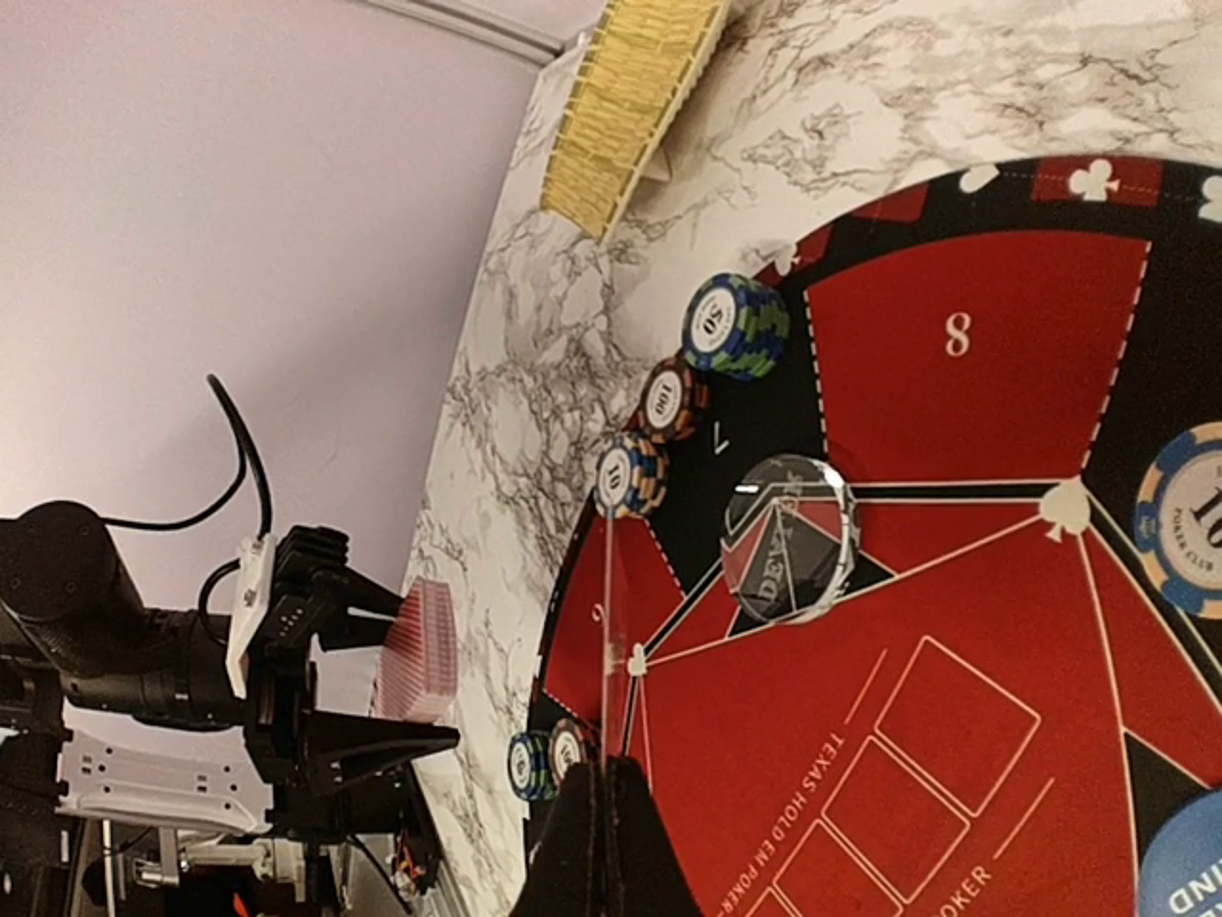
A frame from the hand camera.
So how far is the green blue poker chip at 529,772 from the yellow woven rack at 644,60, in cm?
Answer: approximately 44 centimeters
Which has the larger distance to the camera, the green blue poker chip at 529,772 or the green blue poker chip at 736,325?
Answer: the green blue poker chip at 529,772
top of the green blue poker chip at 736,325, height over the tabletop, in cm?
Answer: approximately 3 centimeters
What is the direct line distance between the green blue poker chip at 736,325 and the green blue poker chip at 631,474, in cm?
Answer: approximately 9 centimeters
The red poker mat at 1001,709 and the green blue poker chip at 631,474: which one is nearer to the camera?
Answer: the red poker mat
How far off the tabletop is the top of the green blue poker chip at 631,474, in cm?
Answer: approximately 2 centimeters
